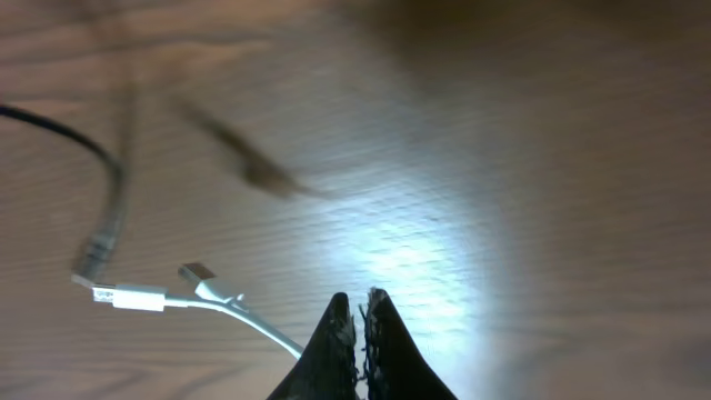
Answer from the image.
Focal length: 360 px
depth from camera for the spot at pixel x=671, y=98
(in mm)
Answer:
Somewhere near 141 mm.
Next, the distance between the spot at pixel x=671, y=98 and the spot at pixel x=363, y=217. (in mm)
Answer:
Around 136 mm, point to point.
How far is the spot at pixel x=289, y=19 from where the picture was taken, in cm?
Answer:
It's about 15.3 cm away.
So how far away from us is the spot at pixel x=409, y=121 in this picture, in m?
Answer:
0.161 m.
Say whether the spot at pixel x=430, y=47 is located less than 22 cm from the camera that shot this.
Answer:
Yes
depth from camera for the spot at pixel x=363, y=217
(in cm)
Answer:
I'd estimate 18.3 cm.
